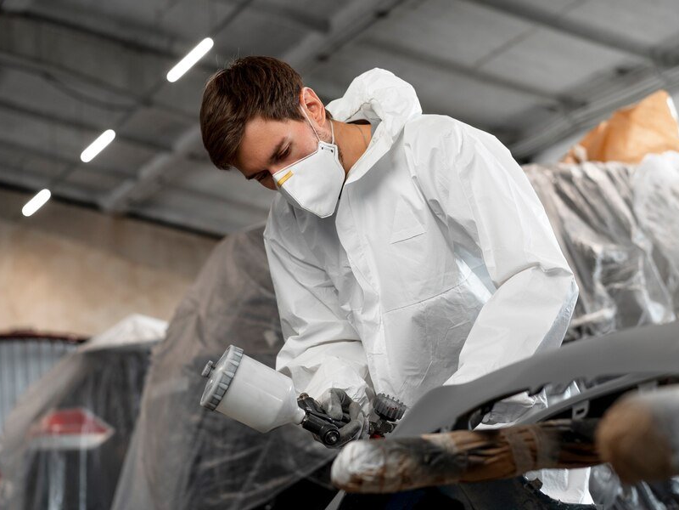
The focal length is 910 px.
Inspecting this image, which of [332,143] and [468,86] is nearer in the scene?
[332,143]

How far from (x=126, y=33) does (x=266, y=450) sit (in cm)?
484

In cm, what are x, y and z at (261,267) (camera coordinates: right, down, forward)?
(-30, 5, 349)

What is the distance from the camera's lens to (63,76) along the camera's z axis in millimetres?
7339

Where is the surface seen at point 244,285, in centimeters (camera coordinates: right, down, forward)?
(-37, 12, 351)

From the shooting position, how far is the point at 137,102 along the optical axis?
7651 millimetres

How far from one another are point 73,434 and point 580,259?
10.1 feet

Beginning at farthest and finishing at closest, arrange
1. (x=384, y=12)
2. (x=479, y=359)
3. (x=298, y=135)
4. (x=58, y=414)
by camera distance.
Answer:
(x=384, y=12) > (x=58, y=414) > (x=298, y=135) > (x=479, y=359)

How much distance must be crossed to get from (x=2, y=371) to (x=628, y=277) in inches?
278

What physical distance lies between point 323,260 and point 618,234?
205 centimetres

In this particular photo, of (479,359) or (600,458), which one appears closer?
(600,458)

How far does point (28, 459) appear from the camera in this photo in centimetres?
519

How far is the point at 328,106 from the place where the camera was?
7.35ft

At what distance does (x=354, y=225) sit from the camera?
1974 millimetres

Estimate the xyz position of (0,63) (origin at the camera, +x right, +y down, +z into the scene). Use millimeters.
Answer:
(-2787, -1573, 7535)

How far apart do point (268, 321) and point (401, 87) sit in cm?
160

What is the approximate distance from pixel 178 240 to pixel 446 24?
5.65 meters

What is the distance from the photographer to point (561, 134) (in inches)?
332

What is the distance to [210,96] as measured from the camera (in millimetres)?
1940

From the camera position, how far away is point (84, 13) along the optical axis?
275 inches

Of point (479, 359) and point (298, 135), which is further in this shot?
point (298, 135)

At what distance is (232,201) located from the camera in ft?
33.9

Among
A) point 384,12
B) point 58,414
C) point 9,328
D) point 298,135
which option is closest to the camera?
point 298,135
